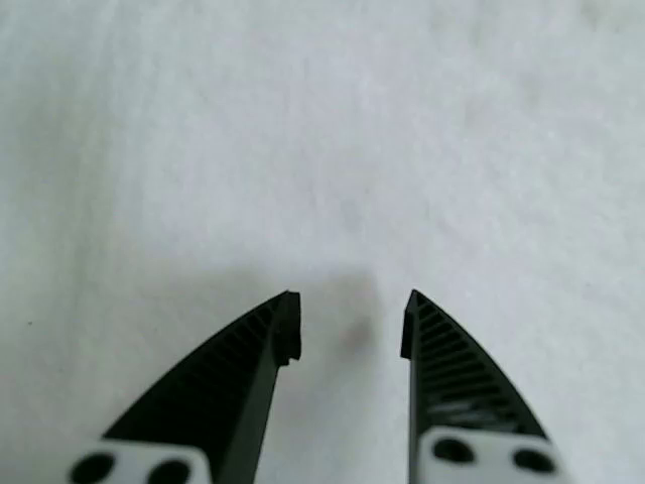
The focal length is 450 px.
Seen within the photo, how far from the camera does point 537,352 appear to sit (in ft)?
0.438

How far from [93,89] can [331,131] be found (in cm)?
8.4

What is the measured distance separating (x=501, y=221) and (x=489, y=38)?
6.0 centimetres

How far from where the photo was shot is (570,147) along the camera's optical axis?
0.141 meters

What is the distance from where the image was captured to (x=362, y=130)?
14.7cm

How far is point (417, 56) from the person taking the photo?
149mm

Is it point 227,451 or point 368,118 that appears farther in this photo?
point 368,118

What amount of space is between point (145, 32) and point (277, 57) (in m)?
0.048

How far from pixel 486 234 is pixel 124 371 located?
12.0 cm

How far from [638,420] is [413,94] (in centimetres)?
11.7

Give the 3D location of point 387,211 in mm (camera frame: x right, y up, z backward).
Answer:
(20, 10, -143)

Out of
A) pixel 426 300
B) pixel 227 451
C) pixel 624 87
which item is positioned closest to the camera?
pixel 227 451

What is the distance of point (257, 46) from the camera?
0.505 feet

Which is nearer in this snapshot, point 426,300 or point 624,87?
point 426,300

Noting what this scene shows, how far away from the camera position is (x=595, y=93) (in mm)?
143

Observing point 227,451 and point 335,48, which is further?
point 335,48

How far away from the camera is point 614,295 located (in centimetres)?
13.4

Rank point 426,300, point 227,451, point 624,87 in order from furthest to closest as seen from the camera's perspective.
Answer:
point 624,87 > point 426,300 > point 227,451

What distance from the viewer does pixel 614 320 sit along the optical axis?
133mm

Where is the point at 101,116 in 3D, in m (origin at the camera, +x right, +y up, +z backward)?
(-0.075, 0.043, -0.155)

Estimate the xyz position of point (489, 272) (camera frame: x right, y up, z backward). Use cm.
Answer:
(5.0, -0.9, -13.8)

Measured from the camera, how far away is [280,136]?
0.489ft

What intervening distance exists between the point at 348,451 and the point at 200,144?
0.350ft
